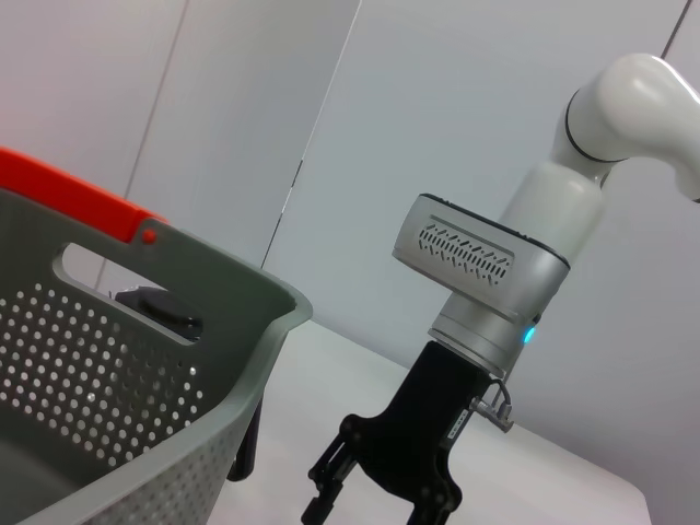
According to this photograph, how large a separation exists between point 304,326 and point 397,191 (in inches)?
9.00

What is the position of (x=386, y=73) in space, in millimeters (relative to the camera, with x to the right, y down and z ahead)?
(59, -256, 885)

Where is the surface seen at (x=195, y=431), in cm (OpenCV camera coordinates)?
(-5.9, 6.6, 26.9)

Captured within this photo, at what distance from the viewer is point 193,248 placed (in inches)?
15.96

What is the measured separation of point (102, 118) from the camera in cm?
54.5

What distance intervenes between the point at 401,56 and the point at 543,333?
0.408 metres

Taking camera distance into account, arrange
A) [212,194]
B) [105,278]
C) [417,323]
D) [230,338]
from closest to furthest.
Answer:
[230,338] < [105,278] < [212,194] < [417,323]

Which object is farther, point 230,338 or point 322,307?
point 322,307

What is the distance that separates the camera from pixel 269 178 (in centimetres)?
88.8

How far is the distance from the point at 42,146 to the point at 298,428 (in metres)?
0.337

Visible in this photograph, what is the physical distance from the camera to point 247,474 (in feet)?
1.618

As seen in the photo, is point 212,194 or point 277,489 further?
point 212,194

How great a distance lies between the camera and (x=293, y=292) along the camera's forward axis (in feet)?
1.234

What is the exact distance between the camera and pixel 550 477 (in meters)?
0.768

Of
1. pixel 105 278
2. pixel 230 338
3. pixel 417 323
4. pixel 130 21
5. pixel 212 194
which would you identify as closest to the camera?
pixel 230 338

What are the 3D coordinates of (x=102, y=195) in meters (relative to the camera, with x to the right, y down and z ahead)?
(-0.151, -0.045, 0.421)

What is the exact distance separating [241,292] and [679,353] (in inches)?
26.00

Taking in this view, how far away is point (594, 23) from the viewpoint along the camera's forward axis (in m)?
0.810

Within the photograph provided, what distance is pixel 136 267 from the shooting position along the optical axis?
0.418 metres

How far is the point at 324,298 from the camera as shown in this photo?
0.966 m

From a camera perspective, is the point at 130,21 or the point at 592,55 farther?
the point at 592,55

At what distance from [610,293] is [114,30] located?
652 millimetres

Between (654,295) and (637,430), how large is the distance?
177 mm
